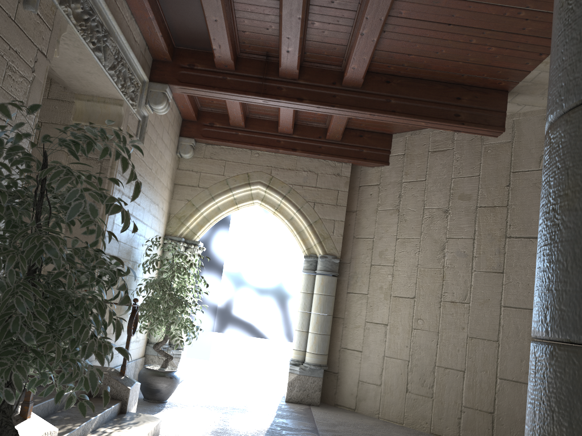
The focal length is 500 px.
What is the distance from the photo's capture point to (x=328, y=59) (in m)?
4.56

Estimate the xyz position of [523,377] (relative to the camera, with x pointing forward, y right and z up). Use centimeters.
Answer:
(464, 214, -126)

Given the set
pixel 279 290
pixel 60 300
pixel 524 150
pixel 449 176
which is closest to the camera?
pixel 60 300

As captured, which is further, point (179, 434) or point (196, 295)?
point (196, 295)

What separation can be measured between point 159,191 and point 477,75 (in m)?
3.39

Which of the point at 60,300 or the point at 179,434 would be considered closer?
the point at 60,300

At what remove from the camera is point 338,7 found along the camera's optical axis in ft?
12.4

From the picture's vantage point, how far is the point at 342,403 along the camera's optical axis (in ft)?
19.4

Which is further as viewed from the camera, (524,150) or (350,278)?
(350,278)

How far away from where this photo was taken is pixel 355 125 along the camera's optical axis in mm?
6023

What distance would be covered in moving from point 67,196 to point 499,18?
339cm

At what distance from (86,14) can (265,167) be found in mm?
3279

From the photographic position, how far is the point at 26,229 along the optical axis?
1.54 m

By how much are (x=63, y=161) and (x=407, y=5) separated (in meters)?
2.88

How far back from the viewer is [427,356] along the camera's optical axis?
531 cm

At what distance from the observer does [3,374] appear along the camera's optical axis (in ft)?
4.71

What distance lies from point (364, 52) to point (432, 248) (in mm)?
2377

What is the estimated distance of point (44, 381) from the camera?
169 cm

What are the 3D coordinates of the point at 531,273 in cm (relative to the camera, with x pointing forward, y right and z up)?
(476, 227, -30)

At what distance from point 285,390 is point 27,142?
4.55m

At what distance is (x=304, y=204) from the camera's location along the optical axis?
615 cm

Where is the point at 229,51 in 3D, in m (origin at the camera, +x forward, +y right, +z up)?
(4.30, -0.53, 1.62)

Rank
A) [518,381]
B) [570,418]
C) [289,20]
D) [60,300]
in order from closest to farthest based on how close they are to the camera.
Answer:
1. [570,418]
2. [60,300]
3. [289,20]
4. [518,381]
